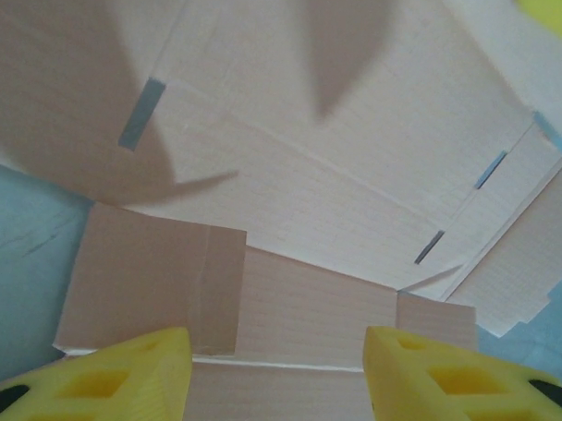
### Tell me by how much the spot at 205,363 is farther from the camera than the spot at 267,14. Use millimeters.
22 millimeters

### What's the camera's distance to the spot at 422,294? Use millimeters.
197 millimeters

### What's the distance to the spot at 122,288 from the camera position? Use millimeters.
94 millimeters

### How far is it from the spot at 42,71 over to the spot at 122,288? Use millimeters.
56 millimeters

